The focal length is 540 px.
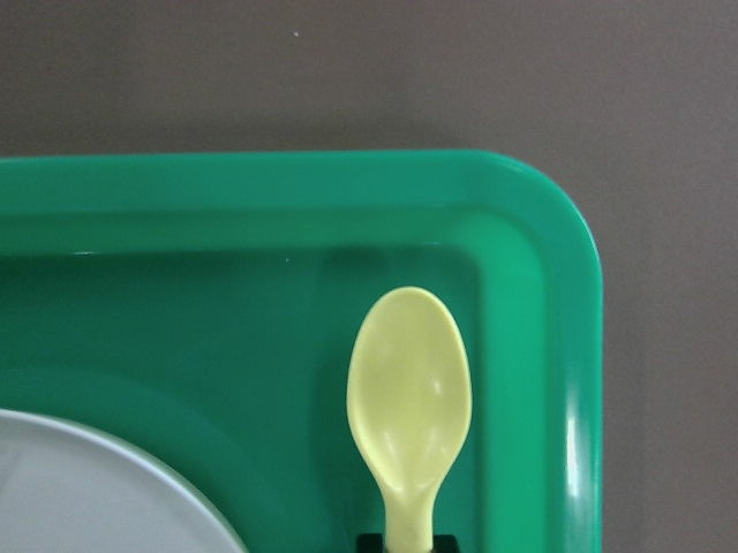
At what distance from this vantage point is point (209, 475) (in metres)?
0.170

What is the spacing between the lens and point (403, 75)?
0.543 ft

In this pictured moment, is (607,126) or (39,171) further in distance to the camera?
(607,126)

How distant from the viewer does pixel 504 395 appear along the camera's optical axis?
0.552 ft

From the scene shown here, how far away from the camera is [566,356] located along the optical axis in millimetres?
146

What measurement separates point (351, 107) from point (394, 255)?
4.8 cm

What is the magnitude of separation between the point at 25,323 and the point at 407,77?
14.0 centimetres

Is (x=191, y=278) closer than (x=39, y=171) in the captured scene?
No

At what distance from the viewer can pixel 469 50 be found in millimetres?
166

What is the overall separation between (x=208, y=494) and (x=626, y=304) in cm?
14.8

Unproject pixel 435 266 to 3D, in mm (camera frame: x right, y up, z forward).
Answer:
(21, 4, 169)

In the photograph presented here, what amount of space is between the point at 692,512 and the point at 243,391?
0.155 metres

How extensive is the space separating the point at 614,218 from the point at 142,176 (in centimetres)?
14.1

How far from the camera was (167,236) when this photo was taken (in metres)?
0.160

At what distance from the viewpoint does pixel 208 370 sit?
16.8cm

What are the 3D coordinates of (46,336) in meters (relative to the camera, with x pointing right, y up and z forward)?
(-0.099, -0.018, 0.165)

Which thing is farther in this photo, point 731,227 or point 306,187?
point 731,227

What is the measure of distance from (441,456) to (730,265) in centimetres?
11.6

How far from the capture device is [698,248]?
6.84 inches

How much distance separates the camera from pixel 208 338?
16.7cm

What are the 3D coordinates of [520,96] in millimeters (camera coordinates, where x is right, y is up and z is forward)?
(48, 57, 168)
